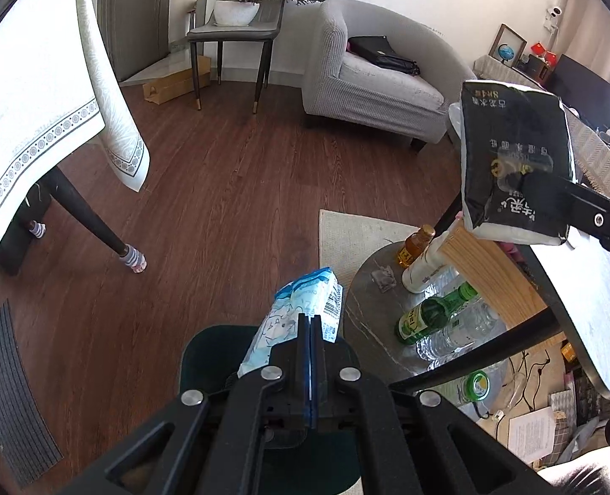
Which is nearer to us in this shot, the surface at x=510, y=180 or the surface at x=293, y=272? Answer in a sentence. The closer one is the surface at x=510, y=180.
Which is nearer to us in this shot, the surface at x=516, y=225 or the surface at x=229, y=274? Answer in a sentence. The closer one is the surface at x=516, y=225.
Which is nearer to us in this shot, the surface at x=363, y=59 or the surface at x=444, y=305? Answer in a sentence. The closer one is the surface at x=444, y=305.
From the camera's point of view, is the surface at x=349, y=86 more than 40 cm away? Yes
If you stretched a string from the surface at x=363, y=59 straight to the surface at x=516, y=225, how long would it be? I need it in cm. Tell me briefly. ~119 cm
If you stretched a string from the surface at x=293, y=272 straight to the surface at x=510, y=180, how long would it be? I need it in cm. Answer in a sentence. They're about 62 cm apart.
